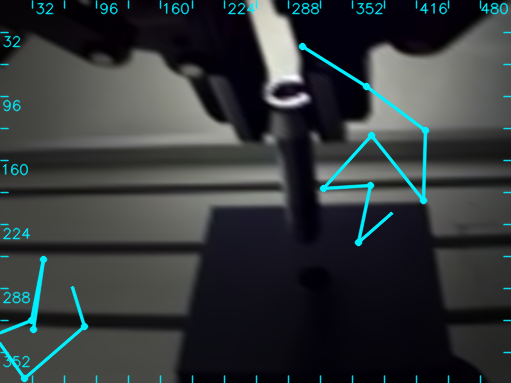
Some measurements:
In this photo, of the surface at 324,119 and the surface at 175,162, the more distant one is the surface at 175,162.
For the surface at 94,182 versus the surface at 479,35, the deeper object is the surface at 479,35.
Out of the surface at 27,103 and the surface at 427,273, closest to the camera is the surface at 427,273.
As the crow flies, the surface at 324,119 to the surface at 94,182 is 258 millimeters.
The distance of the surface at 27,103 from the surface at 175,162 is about 134 millimeters.
